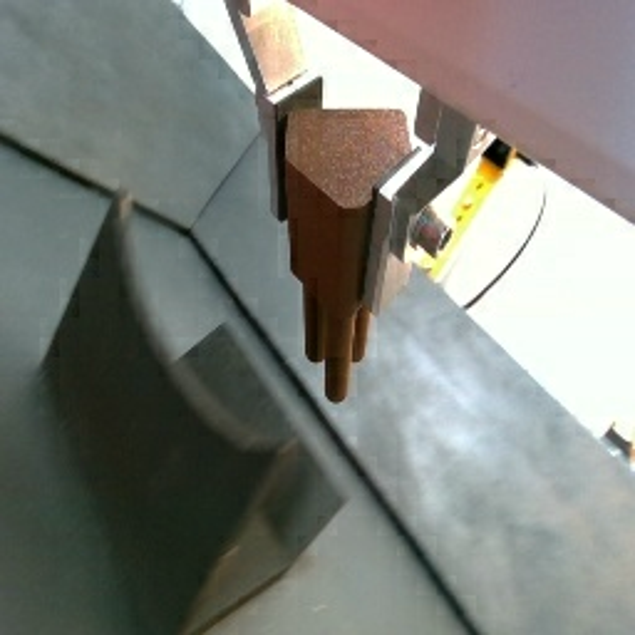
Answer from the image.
Question: Estimate the distance from the camera to the point at (85,576). Reply in plain English.
Answer: The camera depth at the point at (85,576) is 0.133 metres.

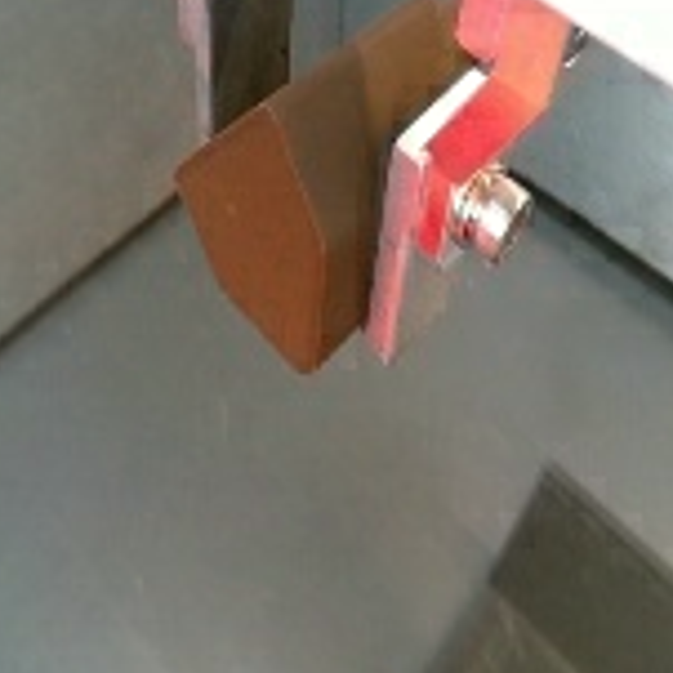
Question: Estimate the distance from the camera to the point at (612,541). Reply in plain English.
Answer: The camera depth at the point at (612,541) is 0.241 metres.

